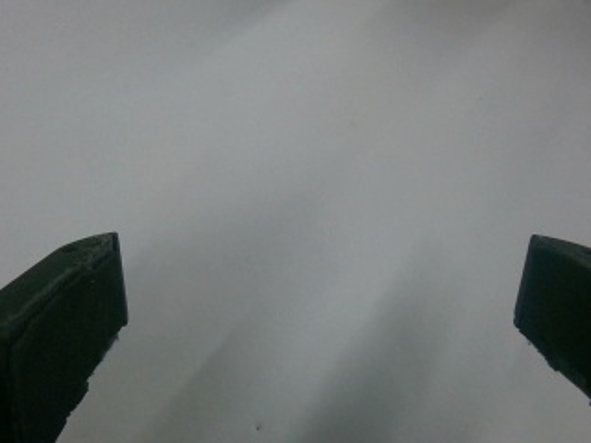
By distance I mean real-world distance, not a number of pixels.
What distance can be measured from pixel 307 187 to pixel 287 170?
12mm

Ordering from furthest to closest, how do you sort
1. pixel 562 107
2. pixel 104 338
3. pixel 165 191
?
pixel 562 107
pixel 165 191
pixel 104 338

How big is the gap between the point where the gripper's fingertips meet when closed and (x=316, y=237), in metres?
0.044

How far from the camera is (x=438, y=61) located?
0.227m

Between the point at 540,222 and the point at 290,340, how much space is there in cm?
11.7

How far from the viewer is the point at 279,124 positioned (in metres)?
0.190

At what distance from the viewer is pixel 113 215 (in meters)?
0.155

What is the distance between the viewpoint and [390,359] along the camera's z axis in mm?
134

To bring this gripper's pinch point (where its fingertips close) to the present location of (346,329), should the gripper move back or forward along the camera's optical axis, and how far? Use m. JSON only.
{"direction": "forward", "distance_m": 0.024}

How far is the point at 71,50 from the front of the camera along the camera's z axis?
208 millimetres

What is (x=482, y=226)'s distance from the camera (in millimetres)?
167

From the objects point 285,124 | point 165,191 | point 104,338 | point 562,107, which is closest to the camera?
point 104,338

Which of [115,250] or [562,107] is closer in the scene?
[115,250]

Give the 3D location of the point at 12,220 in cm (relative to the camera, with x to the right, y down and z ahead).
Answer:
(-10.9, 0.0, 15.0)

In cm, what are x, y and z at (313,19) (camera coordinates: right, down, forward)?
(1.0, -12.2, 24.1)

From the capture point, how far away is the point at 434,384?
13.1 centimetres

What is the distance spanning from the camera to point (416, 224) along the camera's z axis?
16.5cm

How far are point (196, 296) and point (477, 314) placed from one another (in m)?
0.100

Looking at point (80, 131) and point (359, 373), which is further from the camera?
point (80, 131)

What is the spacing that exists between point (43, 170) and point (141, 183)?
0.042 m

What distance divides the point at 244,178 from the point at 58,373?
11.7cm

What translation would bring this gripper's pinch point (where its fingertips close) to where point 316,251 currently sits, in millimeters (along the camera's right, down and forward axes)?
(2, 4, 40)

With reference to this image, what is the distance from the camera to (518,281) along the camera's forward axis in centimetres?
15.4

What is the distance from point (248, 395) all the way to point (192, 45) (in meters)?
0.183

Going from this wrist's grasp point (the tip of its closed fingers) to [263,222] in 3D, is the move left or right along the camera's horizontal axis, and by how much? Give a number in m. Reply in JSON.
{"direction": "left", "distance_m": 0.019}

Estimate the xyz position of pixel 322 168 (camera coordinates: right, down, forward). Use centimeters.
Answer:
(1.2, -2.3, 17.7)

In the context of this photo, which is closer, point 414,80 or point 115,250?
point 115,250
